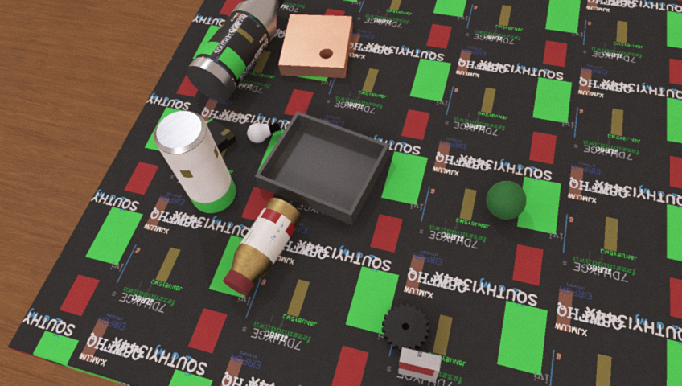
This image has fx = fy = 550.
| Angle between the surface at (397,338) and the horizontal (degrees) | 0 deg |
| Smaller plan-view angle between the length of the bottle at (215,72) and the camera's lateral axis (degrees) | 64 deg |
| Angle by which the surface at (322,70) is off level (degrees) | 88 deg |
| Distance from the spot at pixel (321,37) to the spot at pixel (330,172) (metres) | 0.208 m |
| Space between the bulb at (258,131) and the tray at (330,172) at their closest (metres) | 0.010 m |
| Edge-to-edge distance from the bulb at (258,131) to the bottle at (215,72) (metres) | 0.054 m |
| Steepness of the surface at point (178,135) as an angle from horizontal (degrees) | 0 deg |
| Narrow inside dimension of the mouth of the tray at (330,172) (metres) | 0.095 m |
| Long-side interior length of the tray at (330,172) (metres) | 0.117 m |
